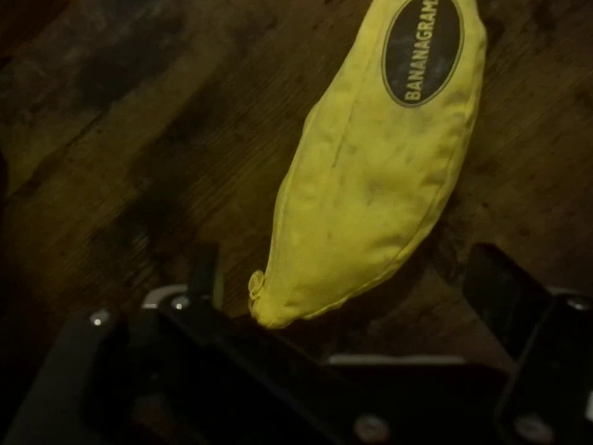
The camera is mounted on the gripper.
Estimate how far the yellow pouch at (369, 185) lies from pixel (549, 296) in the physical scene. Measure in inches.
Close to 3.8 in.
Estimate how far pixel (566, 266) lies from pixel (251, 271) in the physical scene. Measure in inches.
Close to 7.6 in.
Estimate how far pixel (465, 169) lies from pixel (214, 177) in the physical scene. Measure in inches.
Close to 5.7 in.
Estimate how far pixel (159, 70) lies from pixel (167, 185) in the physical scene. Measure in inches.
Close to 2.4 in.
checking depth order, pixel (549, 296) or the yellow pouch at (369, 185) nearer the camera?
Pixel (549, 296) is nearer.
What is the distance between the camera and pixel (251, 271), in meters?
The camera is 0.267 m from pixel (251, 271).
